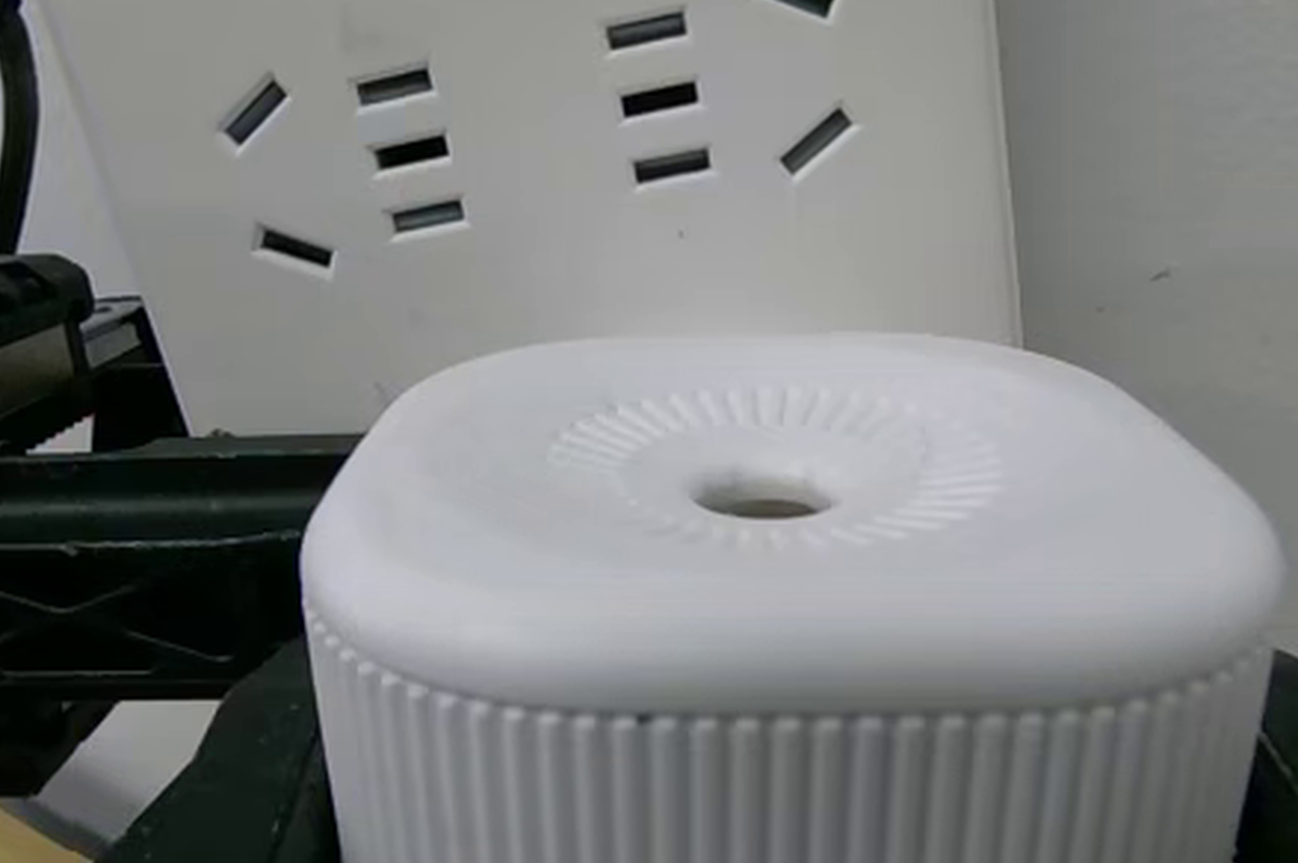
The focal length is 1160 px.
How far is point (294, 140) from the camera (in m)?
0.109
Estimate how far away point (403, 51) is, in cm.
10.5
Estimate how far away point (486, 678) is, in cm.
5.6
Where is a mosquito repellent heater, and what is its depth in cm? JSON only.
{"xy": [793, 701], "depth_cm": 5.6}
